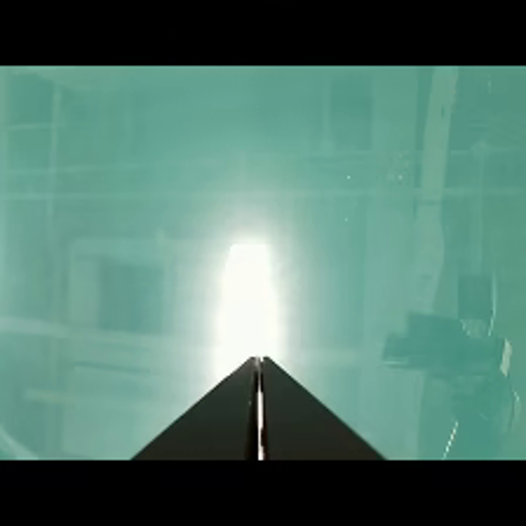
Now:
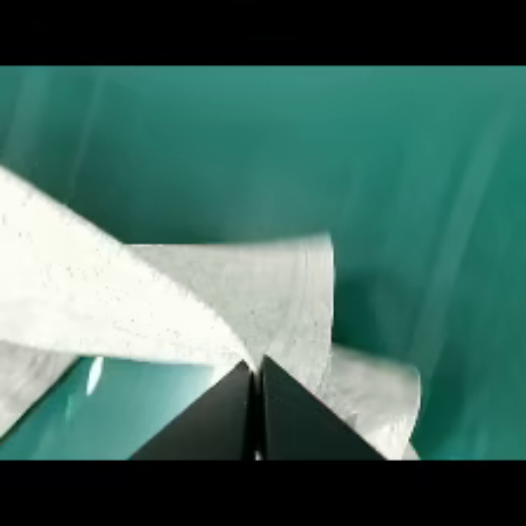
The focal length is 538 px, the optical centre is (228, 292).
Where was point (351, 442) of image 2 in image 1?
on the gripper
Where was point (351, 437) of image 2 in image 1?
on the gripper
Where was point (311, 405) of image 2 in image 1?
on the gripper
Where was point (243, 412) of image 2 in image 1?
on the gripper
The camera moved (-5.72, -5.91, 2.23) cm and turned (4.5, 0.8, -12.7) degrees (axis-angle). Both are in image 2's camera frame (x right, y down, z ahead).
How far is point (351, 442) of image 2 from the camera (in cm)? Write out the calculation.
Same point in image 1: it moves with the camera, so can't triangulate
Depth ≈ 11.0 cm
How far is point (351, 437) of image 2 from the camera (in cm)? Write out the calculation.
Same point in image 1: it moves with the camera, so can't triangulate
Depth ≈ 11.2 cm
